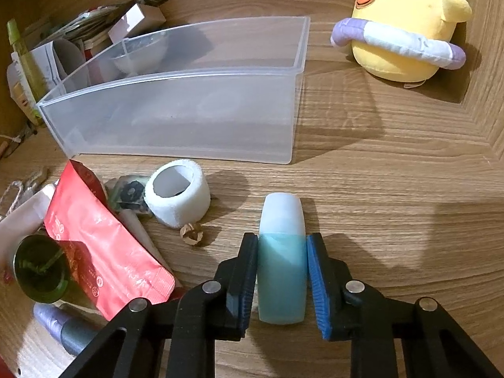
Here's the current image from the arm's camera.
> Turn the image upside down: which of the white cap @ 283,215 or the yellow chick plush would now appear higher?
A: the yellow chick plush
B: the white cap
B
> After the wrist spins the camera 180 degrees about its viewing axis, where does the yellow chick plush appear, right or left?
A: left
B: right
A
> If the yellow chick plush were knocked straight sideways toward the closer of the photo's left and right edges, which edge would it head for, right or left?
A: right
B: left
A
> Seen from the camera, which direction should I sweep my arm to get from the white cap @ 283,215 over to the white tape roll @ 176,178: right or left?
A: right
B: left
B
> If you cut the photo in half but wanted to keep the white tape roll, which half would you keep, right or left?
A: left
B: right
A
